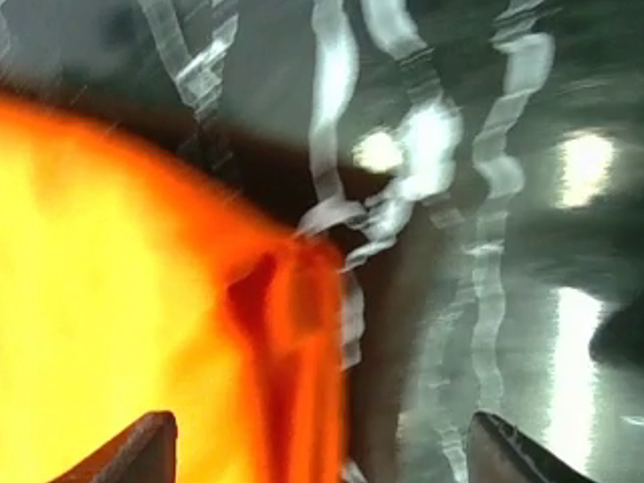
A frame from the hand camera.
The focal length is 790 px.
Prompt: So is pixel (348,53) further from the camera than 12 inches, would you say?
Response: nope

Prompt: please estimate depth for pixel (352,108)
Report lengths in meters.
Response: 0.182 meters

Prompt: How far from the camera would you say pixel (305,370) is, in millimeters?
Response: 193 millimeters

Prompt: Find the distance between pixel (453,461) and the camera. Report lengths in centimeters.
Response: 18.9 centimeters

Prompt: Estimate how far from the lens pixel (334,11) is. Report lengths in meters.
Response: 0.178 meters

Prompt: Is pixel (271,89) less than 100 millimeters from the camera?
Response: nope

